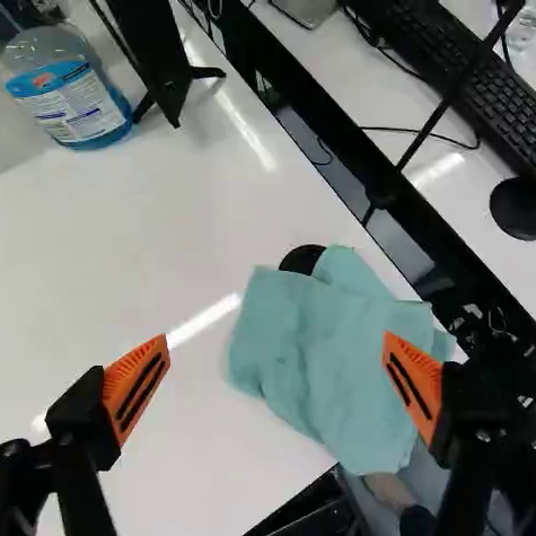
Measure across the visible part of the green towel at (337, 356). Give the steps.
Physical span: about 18.3 cm
Opposite edges: (290, 423), (386, 289)
Apparent span = sqrt((386 - 290)^2 + (423 - 289)^2) = 165 px
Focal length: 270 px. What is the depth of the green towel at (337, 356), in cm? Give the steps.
Distance = focal length * physical span / apparent span = 270 * 18.3 / 165 = 29.9 cm
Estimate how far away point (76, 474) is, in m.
0.092
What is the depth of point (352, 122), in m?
0.379
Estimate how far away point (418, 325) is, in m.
0.299
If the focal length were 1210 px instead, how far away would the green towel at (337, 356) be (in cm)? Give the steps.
Distance = focal length * physical span / apparent span = 1210 * 18.3 / 165 = 134.2 cm
